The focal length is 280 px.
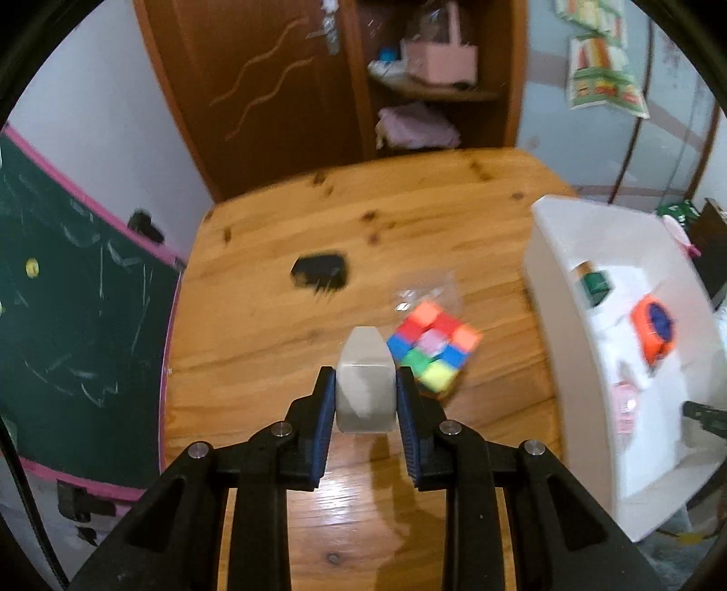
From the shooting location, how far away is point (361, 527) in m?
0.17

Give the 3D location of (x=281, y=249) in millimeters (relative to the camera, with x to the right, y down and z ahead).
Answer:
(-111, -74, 359)

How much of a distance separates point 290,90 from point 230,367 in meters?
1.26

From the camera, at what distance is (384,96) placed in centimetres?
104.9

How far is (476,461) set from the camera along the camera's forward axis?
0.06 meters

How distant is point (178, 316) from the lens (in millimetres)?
320

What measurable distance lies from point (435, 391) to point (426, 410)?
0.10 m

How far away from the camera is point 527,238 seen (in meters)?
0.32

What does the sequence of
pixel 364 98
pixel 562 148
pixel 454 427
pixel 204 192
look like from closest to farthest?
pixel 454 427 < pixel 562 148 < pixel 364 98 < pixel 204 192

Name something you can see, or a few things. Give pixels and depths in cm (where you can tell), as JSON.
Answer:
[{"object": "pale grey rectangular block", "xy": [364, 387], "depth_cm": 12.0}, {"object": "black plug adapter", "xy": [321, 271], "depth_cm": 29.5}, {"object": "wooden table", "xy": [273, 318], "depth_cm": 29.8}, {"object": "clear plastic box", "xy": [427, 287]}, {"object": "multicoloured puzzle cube", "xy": [432, 346], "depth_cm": 19.8}, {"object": "chalkboard", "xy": [68, 318]}]

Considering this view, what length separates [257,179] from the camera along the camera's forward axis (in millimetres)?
1306

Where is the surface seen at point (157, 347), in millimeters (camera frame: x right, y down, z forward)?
(-402, 84, 432)

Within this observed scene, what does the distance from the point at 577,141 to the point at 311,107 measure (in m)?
1.16

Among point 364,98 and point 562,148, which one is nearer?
point 562,148

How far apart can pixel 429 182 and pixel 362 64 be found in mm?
1009

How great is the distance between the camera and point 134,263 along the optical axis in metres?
0.43

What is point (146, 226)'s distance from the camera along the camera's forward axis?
0.46 meters
